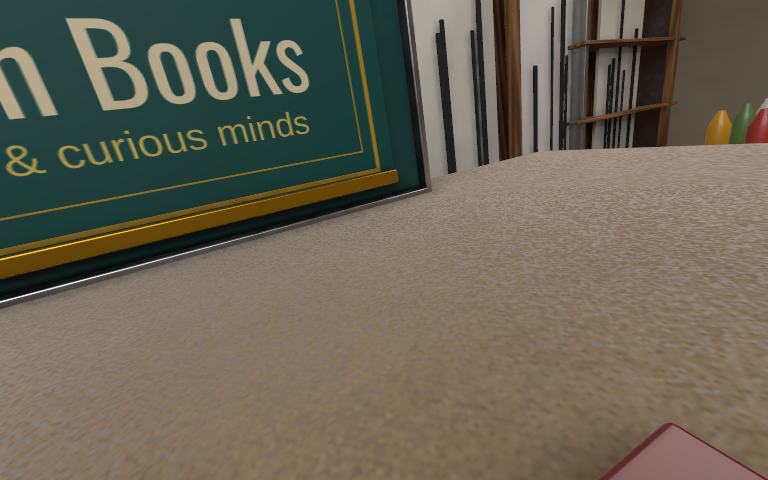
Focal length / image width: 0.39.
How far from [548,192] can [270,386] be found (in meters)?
0.471

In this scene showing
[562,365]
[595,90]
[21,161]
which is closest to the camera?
[562,365]

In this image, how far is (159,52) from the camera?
1.323ft

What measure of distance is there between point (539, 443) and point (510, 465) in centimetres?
1.6

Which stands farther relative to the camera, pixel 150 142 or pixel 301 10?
pixel 301 10

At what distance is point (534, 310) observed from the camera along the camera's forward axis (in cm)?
20.8

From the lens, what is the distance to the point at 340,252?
0.377m

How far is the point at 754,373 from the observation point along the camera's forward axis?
139mm

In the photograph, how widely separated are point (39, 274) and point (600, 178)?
2.674 feet

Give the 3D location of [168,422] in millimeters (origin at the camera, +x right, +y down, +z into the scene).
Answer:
(-114, 96, 166)

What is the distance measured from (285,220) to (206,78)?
226 millimetres

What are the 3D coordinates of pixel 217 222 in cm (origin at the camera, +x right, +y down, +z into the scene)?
(-24.5, -2.6, 46.4)

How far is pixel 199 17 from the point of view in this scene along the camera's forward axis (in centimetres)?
41.5

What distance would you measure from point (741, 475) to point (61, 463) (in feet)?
0.857

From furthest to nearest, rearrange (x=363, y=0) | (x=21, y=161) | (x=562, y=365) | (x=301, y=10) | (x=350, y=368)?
1. (x=363, y=0)
2. (x=301, y=10)
3. (x=21, y=161)
4. (x=350, y=368)
5. (x=562, y=365)

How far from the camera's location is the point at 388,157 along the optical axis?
586 mm

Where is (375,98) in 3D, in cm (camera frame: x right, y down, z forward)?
(-1.5, -24.7, 55.0)

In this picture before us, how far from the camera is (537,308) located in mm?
209

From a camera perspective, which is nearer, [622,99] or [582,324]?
[582,324]

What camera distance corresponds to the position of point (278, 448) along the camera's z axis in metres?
0.141

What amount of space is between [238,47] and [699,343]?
22.14 inches

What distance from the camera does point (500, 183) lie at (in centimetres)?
60.8

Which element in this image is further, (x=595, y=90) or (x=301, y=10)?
(x=595, y=90)
